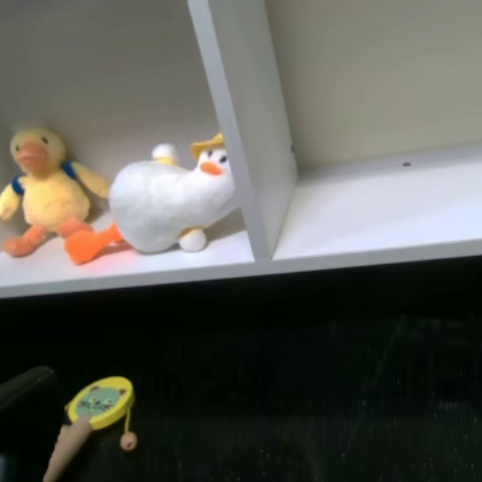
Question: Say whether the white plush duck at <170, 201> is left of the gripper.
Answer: yes

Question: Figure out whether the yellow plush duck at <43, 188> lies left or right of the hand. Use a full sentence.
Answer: In the photo, the yellow plush duck at <43, 188> is found to the left of the gripper.

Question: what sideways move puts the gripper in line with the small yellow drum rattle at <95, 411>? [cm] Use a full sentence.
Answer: Seen from the wrist camera, the small yellow drum rattle at <95, 411> is offset from the fingertips by 13.9 centimeters to the left.

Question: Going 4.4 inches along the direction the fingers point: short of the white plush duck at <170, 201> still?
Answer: yes

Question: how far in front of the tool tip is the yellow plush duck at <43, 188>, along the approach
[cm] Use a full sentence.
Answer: To be level with the yellow plush duck at <43, 188>, the gripper must still advance 30.0 centimeters.

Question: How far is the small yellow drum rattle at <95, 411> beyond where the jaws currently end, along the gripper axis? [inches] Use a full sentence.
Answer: Counting only the direction the gripper points, the small yellow drum rattle at <95, 411> is ahead of the jaw tips by 4.8 inches.

